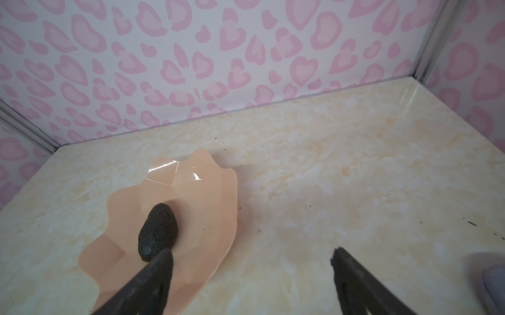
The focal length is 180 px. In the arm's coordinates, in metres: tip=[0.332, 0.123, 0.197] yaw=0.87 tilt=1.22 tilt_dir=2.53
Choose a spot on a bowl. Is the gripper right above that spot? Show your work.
Bowl: at (218, 191)
Going straight down, the gripper lands at: (283, 300)
Gap right in the picture ~ -0.094 m
Gap up in the picture ~ 0.148 m
Picture right, in the arm's axes = (cos(yaw), sin(yaw)) = (cos(0.87), sin(0.87)) = (0.645, 0.764)
Picture up, in the arm's axes = (-sin(yaw), cos(yaw)) = (-0.764, 0.645)
Move = gap right * picture right + gap up * picture up = -0.094 * (0.645, 0.764) + 0.148 * (-0.764, 0.645) = (-0.174, 0.024) m
Goal = tip + move = (0.332, 0.123) + (-0.174, 0.024) = (0.158, 0.147) m
Length of the move = sqrt((-0.174)**2 + 0.024**2) = 0.176 m
Lined up (within 0.02 m)? 0.176 >= 0.02, so no
